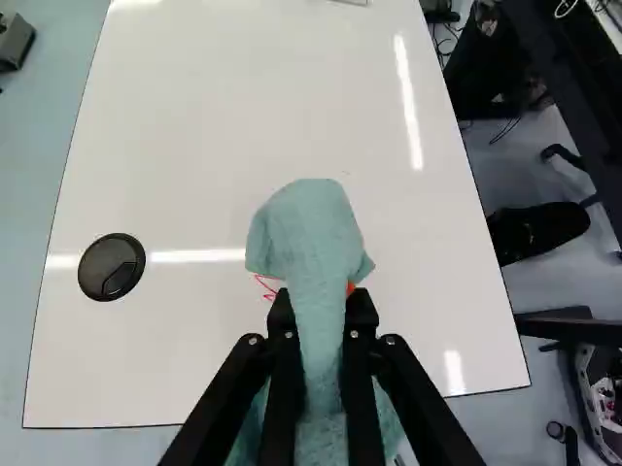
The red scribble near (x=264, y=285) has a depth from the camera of 279 mm.
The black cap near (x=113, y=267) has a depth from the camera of 278 mm.
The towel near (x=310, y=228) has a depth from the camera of 172 mm.
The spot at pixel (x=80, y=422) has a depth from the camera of 232 mm.
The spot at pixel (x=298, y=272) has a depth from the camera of 155 mm.
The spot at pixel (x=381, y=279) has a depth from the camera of 291 mm.
